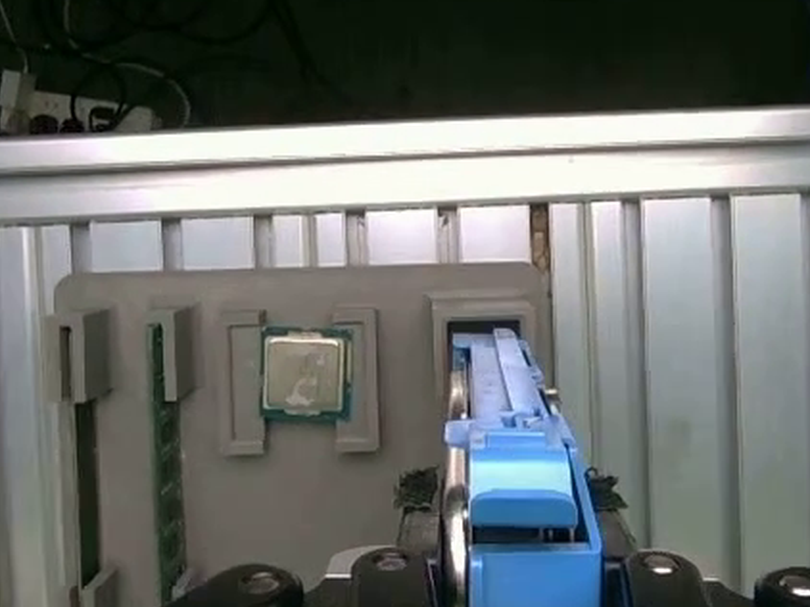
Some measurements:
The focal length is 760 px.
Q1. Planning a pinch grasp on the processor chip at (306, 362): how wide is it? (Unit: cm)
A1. 3.4

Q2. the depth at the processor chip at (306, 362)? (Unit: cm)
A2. 30.7

